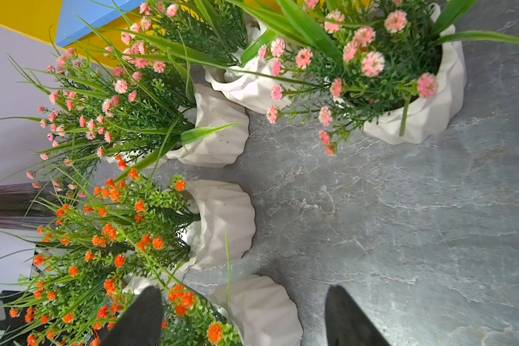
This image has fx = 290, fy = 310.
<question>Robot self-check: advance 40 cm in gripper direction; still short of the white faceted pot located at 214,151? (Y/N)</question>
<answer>N</answer>
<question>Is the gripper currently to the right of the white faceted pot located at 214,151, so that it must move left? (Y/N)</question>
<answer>Y</answer>
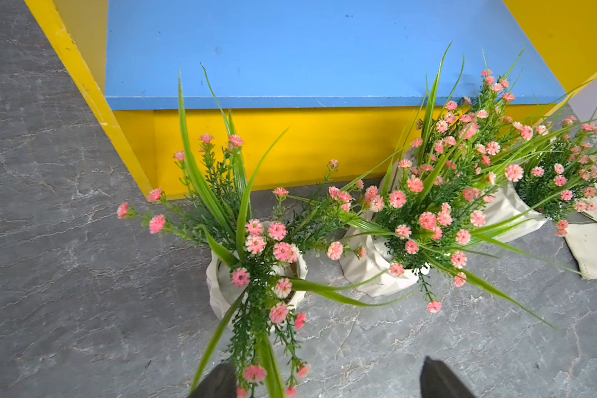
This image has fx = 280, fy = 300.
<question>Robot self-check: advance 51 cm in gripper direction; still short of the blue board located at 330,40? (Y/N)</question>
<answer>N</answer>
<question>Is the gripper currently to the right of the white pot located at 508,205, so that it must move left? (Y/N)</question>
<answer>N</answer>
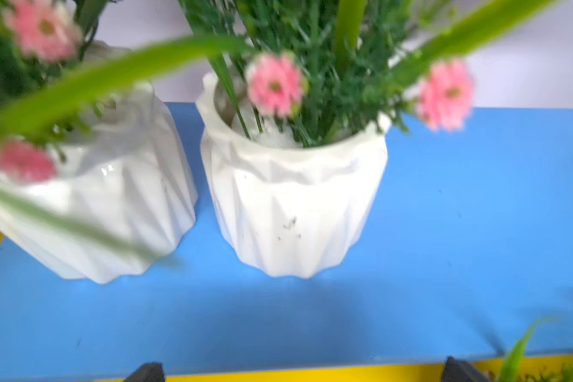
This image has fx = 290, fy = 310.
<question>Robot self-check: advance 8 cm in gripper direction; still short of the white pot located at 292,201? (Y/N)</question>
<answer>N</answer>
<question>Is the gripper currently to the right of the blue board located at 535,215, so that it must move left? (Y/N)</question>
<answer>N</answer>
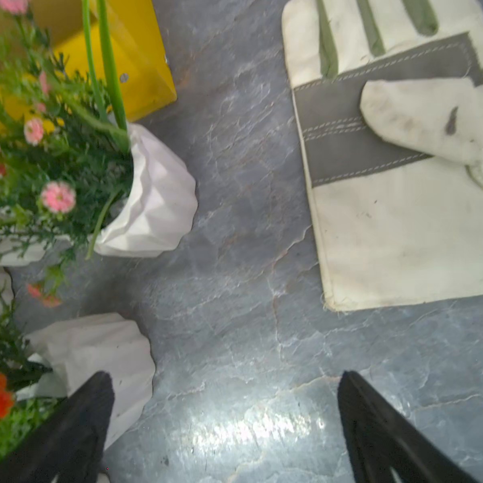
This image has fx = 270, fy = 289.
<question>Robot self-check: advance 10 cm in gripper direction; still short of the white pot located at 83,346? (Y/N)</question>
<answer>N</answer>
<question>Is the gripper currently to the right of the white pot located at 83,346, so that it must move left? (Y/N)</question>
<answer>Y</answer>
